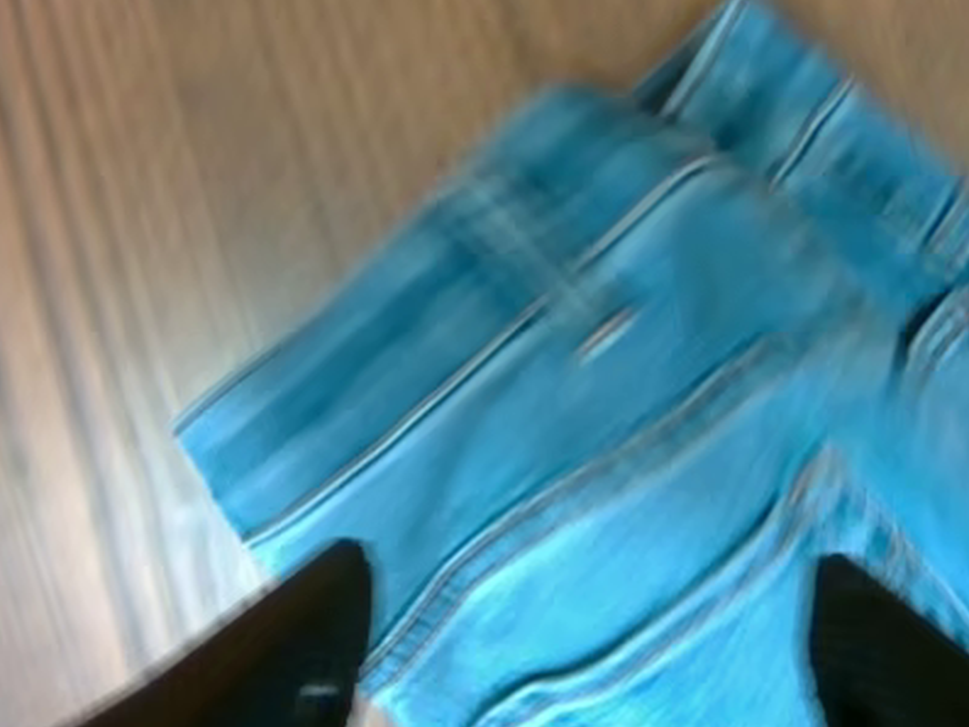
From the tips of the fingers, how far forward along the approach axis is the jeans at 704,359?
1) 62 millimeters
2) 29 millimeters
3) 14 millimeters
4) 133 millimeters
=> 4)
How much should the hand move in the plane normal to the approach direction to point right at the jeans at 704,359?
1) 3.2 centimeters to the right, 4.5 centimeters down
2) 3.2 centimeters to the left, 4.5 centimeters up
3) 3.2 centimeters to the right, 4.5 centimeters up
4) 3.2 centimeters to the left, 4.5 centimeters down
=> 1)
